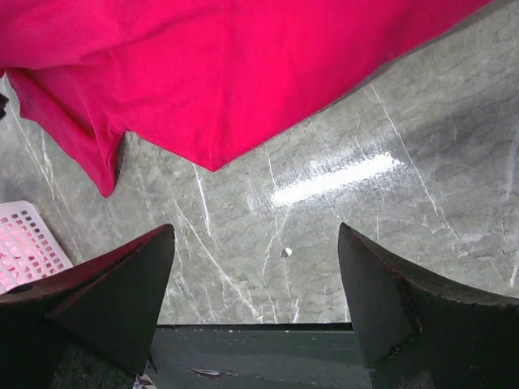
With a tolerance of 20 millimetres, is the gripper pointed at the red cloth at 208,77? Nope.
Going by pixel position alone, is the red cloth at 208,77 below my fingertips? Nope.
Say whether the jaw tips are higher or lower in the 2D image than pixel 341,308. The jaw tips are higher in the 2D image.
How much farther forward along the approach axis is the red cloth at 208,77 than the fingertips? The red cloth at 208,77: 12.5 centimetres.
